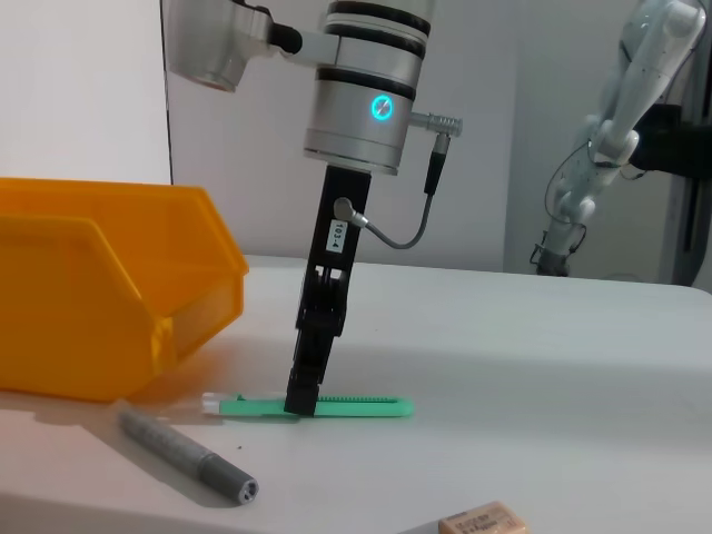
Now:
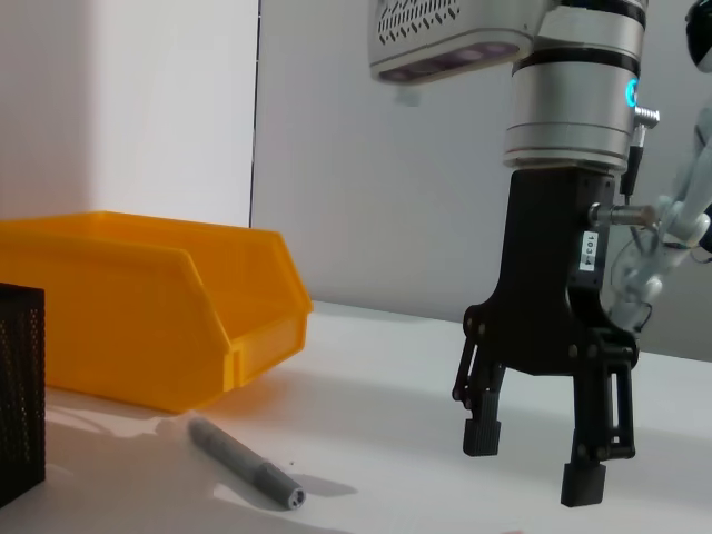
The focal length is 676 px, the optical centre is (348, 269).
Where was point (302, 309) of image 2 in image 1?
[236, 271]
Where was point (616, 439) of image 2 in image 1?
moved
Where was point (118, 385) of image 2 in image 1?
[33, 377]
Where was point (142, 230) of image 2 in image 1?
[44, 196]
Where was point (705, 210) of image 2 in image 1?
[634, 127]
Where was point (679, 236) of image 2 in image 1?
[609, 155]
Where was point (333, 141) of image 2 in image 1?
[254, 80]
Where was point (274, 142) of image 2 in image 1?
[188, 85]
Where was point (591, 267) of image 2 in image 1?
moved
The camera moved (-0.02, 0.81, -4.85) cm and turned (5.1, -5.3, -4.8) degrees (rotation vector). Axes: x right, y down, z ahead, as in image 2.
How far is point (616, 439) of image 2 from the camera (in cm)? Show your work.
Same point in image 1: it moved, so can't triangulate
Depth ≈ 30.0 cm
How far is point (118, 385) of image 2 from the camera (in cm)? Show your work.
Same point in image 1: (33, 377)
Lens distortion: small
With the camera's turn undone = (33, 377) rotated by (-5.1, 5.3, 4.8) degrees = (92, 411)
Shift in x = 92 - 118 = -26 px
Pixels from centre = 92 - 348 = -256 px
Depth = (focal length * move right - pixels from centre * move ahead) / shift = (676 * (-0.02) - (-256) * (-4.85)) / (-26) = (-13.52 - 1241.6) / (-26) = -1255.12 / (-26) = 48.3 cm
